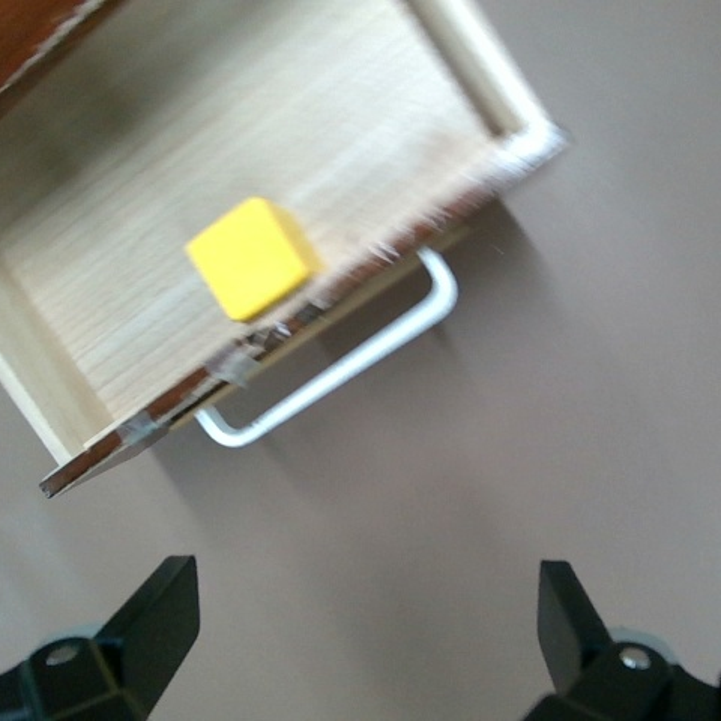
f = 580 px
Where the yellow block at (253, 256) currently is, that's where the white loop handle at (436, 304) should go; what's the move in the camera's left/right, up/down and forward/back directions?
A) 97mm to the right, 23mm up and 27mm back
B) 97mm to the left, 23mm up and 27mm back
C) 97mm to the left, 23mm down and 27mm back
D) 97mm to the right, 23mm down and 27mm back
B)
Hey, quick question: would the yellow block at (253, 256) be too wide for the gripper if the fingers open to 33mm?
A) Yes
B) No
A)
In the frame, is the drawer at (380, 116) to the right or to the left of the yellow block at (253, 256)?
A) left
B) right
B)
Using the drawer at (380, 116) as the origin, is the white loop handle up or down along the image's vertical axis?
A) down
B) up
A)
